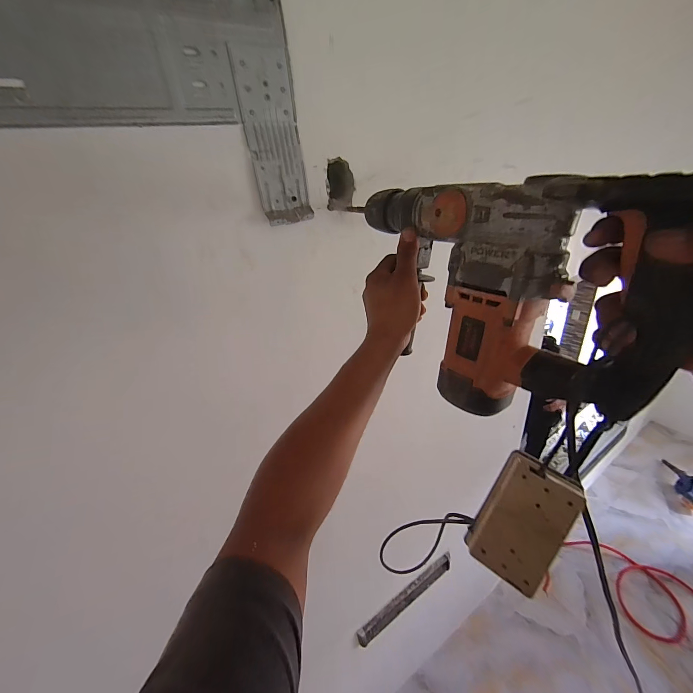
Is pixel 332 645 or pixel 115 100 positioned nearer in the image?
pixel 115 100

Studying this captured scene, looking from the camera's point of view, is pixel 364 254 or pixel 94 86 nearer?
pixel 94 86

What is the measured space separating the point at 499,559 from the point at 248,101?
24.07 inches

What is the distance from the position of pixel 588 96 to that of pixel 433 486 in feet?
6.530

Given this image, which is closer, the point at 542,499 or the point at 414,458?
the point at 542,499

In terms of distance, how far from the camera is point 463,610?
1827 millimetres

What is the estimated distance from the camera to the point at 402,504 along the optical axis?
186.6 centimetres

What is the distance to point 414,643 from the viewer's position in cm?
174.1

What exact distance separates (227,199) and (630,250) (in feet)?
1.494

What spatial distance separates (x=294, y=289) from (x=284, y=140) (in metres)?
0.221

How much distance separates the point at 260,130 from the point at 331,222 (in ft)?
0.542

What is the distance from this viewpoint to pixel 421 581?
50.87 inches

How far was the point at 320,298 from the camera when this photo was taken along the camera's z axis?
56.8 cm

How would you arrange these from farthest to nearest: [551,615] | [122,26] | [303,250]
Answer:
[551,615]
[303,250]
[122,26]

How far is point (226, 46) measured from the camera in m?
0.374

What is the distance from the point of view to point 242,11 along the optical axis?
37.2 cm

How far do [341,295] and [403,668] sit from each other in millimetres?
2185

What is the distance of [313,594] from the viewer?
176.3 cm

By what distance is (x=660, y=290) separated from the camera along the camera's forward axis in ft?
0.711

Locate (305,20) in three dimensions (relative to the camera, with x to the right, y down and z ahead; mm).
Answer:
(-57, -448, 418)

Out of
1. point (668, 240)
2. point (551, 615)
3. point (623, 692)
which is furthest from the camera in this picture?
point (551, 615)

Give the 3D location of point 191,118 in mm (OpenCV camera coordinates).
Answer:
(-192, -283, 378)

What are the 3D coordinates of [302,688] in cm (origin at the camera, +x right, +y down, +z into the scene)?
(-22.8, 176.8, 157.5)
